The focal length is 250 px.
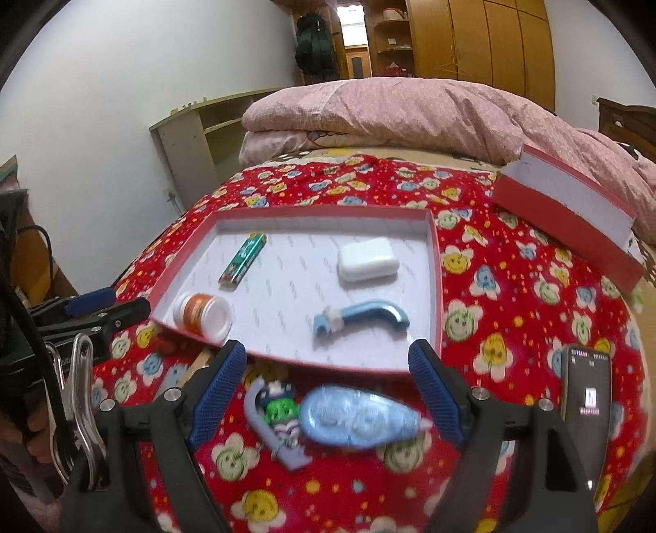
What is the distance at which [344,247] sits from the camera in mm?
241

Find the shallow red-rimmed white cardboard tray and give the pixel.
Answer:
[437, 287]

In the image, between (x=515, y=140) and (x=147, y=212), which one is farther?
(x=147, y=212)

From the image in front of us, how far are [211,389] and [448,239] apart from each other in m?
0.264

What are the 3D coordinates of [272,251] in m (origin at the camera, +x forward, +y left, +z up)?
(0.285, 0.065, 0.029)

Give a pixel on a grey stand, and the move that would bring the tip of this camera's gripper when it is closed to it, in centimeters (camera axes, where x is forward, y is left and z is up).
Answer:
(261, 425), offset (1.6, 4.6, -6.5)

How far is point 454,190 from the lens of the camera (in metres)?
0.367

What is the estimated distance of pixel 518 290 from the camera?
0.195 m

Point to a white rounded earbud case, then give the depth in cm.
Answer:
(367, 259), 22.4 cm

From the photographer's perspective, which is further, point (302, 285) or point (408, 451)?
point (302, 285)

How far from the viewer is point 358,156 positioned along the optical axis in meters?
0.478

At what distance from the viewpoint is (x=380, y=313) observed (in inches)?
7.69

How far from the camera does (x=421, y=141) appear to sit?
1.862ft

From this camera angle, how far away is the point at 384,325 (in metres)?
0.200

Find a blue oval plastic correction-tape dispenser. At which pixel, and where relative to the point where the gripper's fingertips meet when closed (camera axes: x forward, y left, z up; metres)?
[361,420], offset (0.010, -0.020, -0.054)

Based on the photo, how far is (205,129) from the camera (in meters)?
1.073

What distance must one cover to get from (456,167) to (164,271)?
0.599m

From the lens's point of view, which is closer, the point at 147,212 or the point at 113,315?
the point at 113,315

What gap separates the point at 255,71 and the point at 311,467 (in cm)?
261.7

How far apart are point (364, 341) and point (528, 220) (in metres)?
0.295

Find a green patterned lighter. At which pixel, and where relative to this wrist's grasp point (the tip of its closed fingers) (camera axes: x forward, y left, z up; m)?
(242, 263), offset (0.135, 0.095, 0.051)

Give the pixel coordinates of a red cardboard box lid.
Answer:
(574, 222)

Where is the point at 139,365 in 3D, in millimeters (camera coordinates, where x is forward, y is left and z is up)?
(205, 205, -97)
